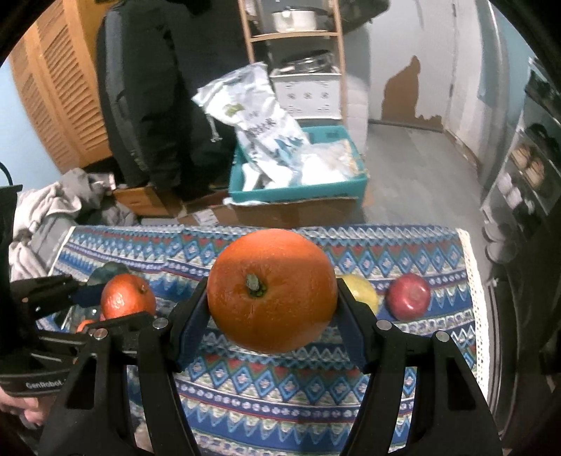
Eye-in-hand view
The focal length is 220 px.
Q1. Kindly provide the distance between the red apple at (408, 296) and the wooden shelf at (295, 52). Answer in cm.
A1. About 95.2 cm apart.

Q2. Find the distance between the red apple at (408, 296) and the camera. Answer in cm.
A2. That's 24.5 cm.

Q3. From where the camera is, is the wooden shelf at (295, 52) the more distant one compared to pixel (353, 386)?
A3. yes

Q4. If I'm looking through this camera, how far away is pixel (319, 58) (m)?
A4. 0.575 m from the camera.

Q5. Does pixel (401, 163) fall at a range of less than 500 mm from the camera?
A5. no

